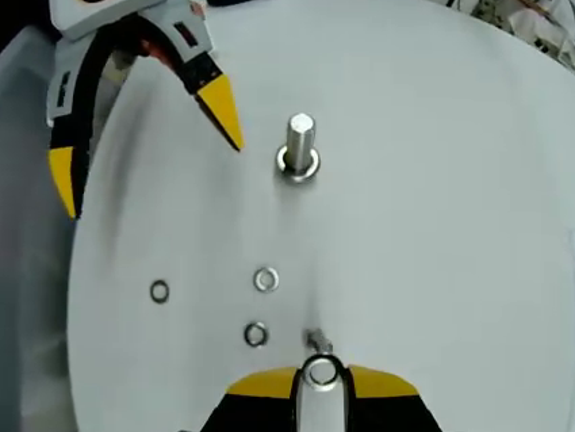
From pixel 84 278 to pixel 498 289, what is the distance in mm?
387

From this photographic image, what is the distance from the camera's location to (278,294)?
211 millimetres

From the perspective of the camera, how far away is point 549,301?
0.207m

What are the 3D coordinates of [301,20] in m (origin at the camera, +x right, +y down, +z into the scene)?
(0.012, -0.264, 0.323)

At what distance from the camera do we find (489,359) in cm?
19.0

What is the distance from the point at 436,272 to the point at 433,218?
0.049 metres

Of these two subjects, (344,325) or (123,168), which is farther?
(123,168)

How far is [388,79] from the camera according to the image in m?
0.289

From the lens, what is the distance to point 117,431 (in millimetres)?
166

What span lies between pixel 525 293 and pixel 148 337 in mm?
357

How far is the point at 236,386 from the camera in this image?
0.082 meters

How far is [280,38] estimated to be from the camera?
30.8 cm

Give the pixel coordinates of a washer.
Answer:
[321, 374]

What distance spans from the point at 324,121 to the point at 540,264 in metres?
0.281

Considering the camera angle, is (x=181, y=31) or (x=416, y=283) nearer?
(x=181, y=31)

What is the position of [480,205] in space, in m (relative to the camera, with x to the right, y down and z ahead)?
(0.191, -0.015, 0.240)

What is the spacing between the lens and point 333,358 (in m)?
0.119

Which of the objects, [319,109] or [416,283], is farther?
[319,109]
